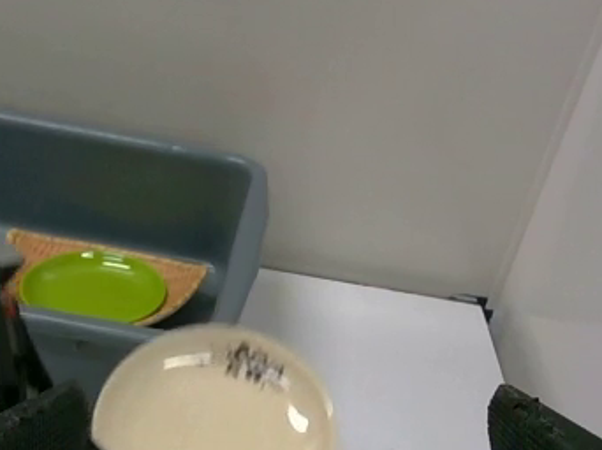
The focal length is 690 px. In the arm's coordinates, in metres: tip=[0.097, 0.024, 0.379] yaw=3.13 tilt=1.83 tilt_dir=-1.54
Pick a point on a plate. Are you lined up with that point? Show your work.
Plate: pixel (213, 412)
Spot straight below the gripper: below the picture
Gap right in the picture ≈ -0.026 m
Gap up in the picture ≈ 0.219 m
Picture right, in the arm's axes = (cos(yaw), sin(yaw)) = (cos(3.13), sin(3.13)) = (-1.000, 0.012)
Picture up, in the arm's axes = (-sin(yaw), cos(yaw)) = (-0.012, -1.000)
Move = gap right × picture right + gap up × picture up = -0.026 × (-1.000, 0.012) + 0.219 × (-0.012, -1.000) = (0.023, -0.219) m
Goal = tip + move = (0.097, 0.024) + (0.023, -0.219) = (0.120, -0.195) m
Distance to move = √(0.023² + (-0.219)²) = 0.220 m
Lined up (within 0.02 m)? 0.220 ≥ 0.02, so no
